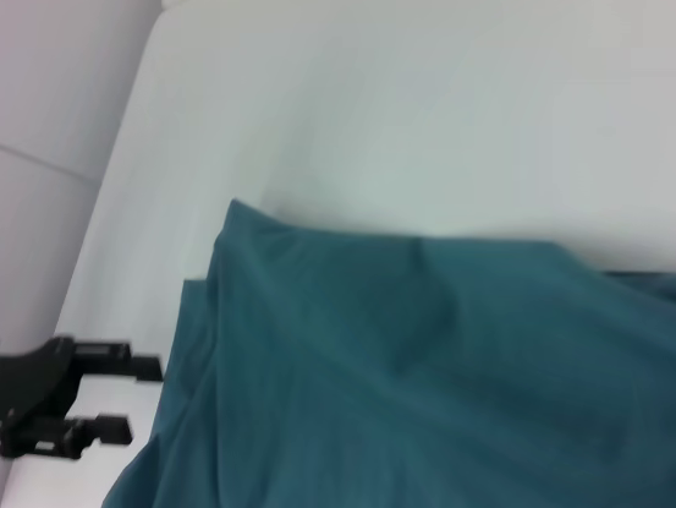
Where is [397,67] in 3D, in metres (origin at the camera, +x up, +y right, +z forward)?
(0.110, 0.035, 0.443)

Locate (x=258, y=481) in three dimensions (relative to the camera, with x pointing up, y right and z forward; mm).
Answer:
(-127, -44, 411)

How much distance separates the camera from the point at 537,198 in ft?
1.084

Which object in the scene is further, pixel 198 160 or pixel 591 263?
pixel 198 160

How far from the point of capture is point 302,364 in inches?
16.19

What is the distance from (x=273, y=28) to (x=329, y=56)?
0.103 meters

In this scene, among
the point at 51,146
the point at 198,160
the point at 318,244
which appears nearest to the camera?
the point at 318,244

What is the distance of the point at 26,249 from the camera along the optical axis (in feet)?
2.681

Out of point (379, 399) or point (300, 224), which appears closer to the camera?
point (379, 399)

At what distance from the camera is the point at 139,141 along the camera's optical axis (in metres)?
0.766

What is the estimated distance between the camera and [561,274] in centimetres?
30.4

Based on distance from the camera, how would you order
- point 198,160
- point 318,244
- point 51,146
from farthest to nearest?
point 51,146 > point 198,160 > point 318,244

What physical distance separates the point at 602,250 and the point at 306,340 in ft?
0.579

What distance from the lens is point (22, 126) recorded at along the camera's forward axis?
2.639ft

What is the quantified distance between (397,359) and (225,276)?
18.0cm

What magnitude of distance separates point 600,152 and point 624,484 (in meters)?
0.133

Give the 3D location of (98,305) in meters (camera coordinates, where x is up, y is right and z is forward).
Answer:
(-0.051, -0.237, 0.729)

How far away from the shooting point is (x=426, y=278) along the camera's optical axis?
36.3cm

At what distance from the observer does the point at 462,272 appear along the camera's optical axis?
34.6cm

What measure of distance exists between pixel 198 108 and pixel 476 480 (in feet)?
1.521

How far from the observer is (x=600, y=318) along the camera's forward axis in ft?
0.928

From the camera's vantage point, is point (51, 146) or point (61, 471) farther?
point (51, 146)

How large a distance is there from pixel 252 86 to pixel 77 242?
0.367 m
